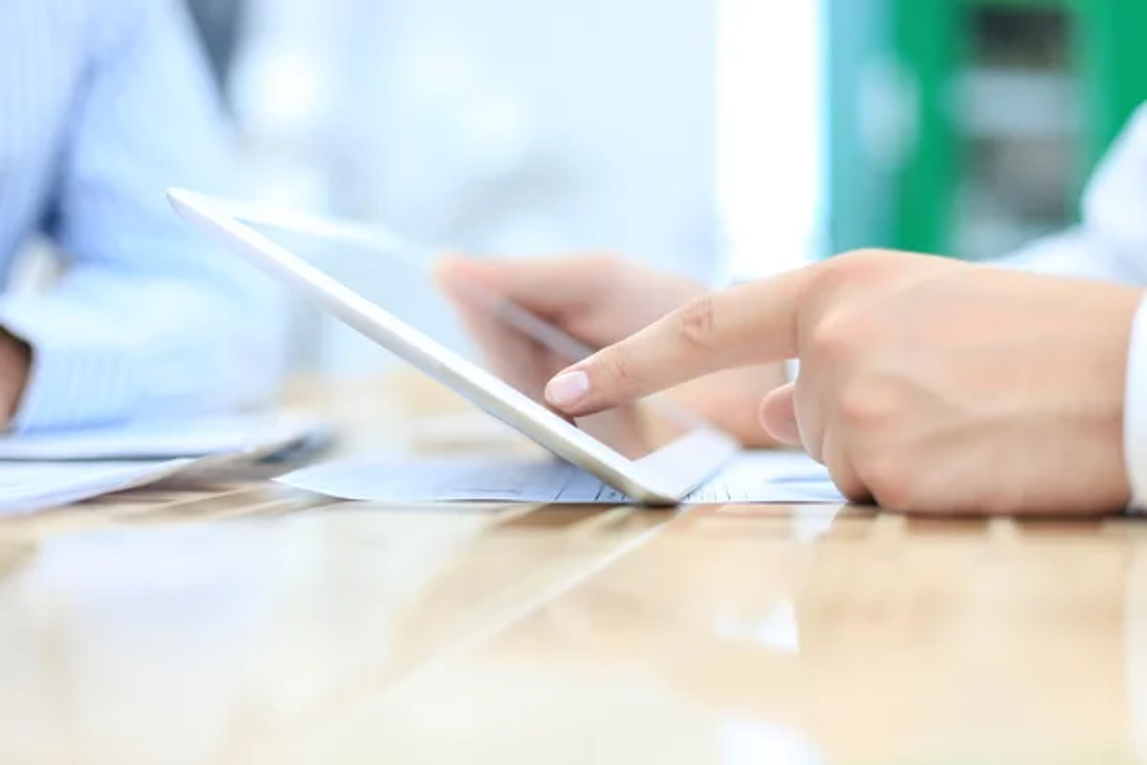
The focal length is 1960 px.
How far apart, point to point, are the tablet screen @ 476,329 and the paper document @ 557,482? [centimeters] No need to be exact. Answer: Around 13 cm.
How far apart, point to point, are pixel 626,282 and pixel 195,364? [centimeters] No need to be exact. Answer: Around 23 cm.
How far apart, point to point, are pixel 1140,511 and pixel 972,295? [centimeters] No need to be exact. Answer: Around 8 cm.
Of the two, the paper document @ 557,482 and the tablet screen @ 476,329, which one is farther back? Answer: The tablet screen.
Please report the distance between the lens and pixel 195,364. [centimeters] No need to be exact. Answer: Around 96 cm.
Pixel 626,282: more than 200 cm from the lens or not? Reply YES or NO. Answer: NO.
